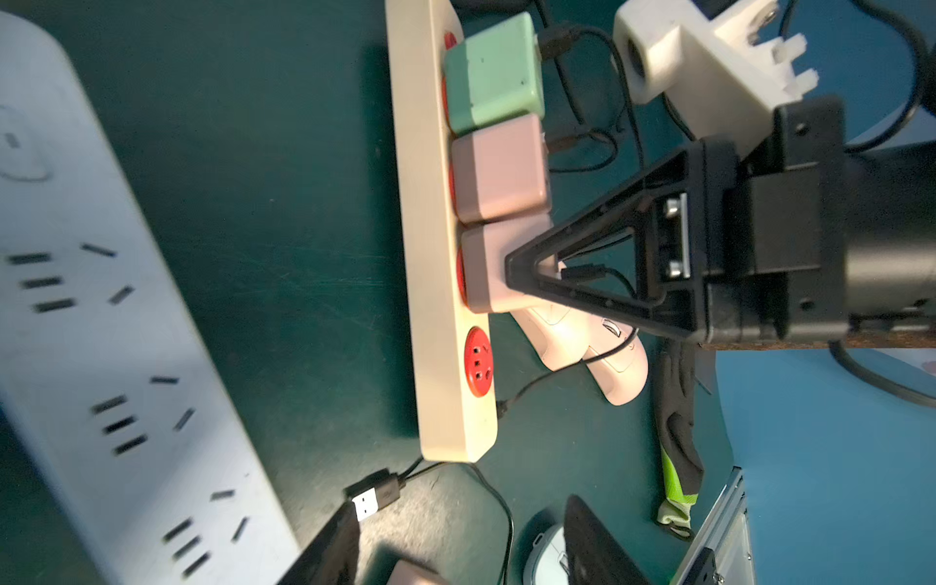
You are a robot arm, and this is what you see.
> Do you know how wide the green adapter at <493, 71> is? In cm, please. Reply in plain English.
The green adapter at <493, 71> has a width of 4.5cm.
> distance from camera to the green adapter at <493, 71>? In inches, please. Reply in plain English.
From the viewpoint of this photo, the green adapter at <493, 71> is 6.0in away.
